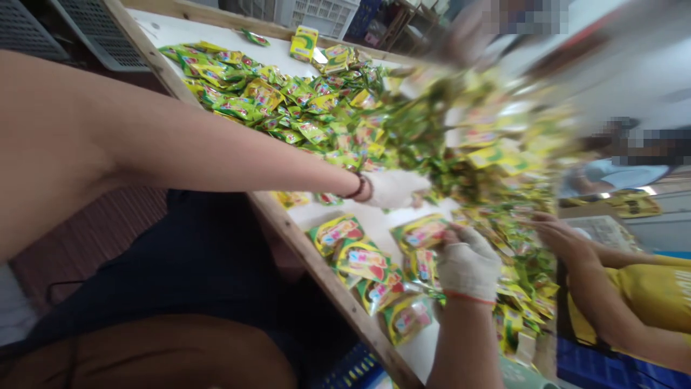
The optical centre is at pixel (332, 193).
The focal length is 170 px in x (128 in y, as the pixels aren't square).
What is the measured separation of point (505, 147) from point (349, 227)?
49.4 centimetres

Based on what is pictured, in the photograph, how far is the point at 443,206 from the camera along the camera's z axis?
0.446 metres

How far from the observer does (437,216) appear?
0.900 feet

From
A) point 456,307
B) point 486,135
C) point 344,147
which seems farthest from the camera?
point 486,135

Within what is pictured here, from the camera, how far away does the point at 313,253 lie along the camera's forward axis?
0.764ft

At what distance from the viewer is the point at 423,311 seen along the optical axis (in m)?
0.273

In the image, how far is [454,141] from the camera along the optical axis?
427 mm

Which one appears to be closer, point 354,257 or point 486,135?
point 354,257

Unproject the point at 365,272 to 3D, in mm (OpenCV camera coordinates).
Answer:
(46, 146, 237)

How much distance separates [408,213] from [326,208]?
0.681ft

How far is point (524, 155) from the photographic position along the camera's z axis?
42.8 cm

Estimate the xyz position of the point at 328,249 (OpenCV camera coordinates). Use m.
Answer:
(-0.006, 0.108, 0.249)

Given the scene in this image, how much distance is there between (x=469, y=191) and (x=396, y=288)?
435 mm

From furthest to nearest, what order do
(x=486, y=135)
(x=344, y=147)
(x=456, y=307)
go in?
(x=486, y=135), (x=344, y=147), (x=456, y=307)

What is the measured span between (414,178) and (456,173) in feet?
1.132

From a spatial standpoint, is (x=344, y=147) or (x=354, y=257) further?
(x=344, y=147)

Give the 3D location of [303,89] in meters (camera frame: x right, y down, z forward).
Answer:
(-0.058, -0.279, 0.344)

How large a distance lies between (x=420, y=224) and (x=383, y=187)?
0.118 metres

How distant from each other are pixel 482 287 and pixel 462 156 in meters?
0.392

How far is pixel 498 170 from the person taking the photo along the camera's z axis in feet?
1.358

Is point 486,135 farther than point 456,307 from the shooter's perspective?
Yes

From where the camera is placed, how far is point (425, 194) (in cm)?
42.2

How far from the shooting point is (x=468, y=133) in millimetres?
424
